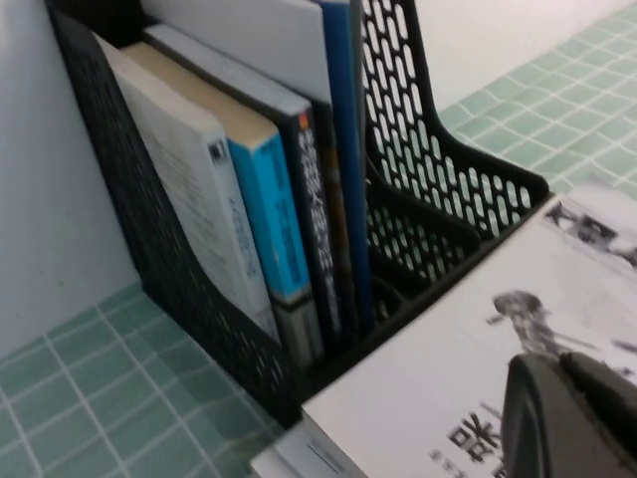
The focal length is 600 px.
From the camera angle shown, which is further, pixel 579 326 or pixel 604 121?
pixel 604 121

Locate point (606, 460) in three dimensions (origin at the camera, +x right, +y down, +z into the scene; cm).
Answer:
(3.6, 2.7, 7.7)

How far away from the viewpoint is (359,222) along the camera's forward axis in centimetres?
34.4

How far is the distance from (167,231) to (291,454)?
166mm

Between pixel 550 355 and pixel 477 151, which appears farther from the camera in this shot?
pixel 477 151

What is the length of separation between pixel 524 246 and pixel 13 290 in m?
0.395

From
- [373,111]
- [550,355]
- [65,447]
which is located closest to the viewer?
[550,355]

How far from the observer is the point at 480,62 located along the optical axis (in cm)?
78.3

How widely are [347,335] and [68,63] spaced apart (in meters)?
0.264

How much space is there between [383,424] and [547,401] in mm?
233

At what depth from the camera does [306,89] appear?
11.65 inches

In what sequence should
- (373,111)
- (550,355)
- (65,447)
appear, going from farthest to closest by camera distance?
(373,111) > (65,447) > (550,355)

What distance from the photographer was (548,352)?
1.105 ft

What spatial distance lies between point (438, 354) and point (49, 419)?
1.060 ft

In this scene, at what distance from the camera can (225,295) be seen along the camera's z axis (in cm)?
39.2

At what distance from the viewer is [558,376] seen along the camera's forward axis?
102 millimetres

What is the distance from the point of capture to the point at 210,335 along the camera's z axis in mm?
473

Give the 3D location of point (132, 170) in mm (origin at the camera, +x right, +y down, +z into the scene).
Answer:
(-123, -49, 400)

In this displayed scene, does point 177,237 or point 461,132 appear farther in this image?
point 461,132

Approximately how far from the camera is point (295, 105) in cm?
28.9

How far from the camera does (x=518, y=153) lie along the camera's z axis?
67.4 cm

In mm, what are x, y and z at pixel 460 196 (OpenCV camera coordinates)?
(125, -43, 544)

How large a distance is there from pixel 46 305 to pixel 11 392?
0.252 feet
